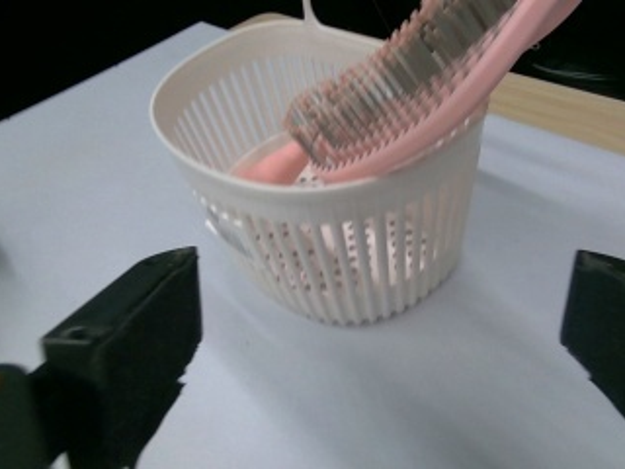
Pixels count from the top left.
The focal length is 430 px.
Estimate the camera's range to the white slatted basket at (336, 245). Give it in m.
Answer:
0.166 m
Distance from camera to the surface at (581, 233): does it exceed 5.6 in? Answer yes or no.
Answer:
yes
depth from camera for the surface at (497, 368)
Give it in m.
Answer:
0.190 m
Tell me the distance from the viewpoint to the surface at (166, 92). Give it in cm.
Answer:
21.4 cm
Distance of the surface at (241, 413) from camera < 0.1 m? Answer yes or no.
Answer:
no
